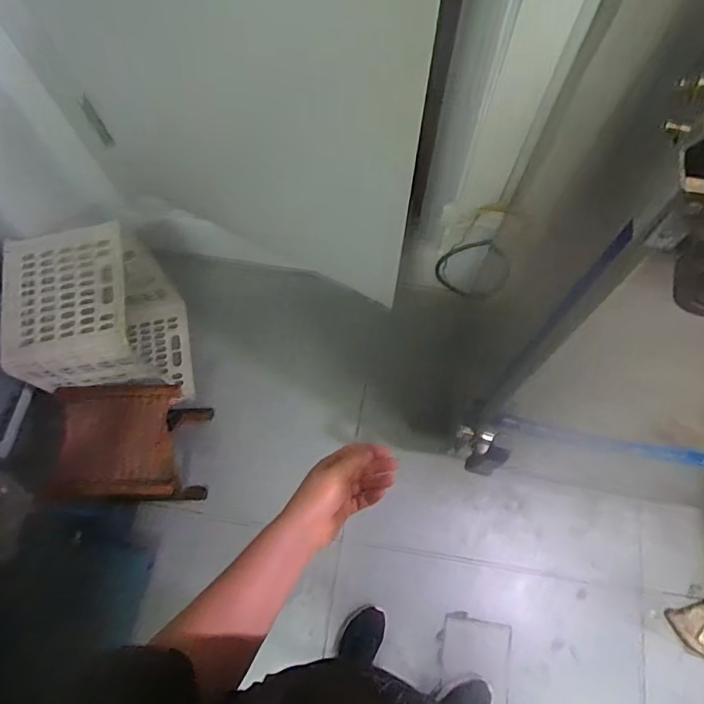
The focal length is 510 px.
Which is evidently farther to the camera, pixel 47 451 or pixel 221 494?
pixel 221 494

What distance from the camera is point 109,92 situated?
1.277 metres

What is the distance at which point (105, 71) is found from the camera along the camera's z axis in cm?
125.5

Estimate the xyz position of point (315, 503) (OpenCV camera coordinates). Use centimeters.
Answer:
(-3.6, 14.9, 50.2)

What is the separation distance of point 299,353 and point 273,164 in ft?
2.285

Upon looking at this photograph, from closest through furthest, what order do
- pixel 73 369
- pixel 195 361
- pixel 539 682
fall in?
pixel 73 369 → pixel 539 682 → pixel 195 361

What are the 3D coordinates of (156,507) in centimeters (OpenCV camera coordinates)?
(-52.9, 42.1, 137.6)

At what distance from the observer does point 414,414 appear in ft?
4.909

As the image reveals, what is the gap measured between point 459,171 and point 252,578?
0.967m

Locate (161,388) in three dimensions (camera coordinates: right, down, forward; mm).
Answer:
(-457, 87, 1223)

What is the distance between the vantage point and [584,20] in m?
0.720

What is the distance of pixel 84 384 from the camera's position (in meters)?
1.170

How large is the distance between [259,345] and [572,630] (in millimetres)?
1137

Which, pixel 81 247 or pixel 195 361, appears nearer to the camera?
pixel 81 247

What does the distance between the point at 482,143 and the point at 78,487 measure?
1.166 m

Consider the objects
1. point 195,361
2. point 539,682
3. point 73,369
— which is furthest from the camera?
point 195,361

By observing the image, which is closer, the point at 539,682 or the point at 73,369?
the point at 73,369

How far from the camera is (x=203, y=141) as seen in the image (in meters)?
1.579

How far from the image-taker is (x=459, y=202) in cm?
121.1

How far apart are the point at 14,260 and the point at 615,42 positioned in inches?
47.33

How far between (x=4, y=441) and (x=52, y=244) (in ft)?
2.039

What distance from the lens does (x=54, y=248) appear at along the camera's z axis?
1.167 meters

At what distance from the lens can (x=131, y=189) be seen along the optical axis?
1.430 metres
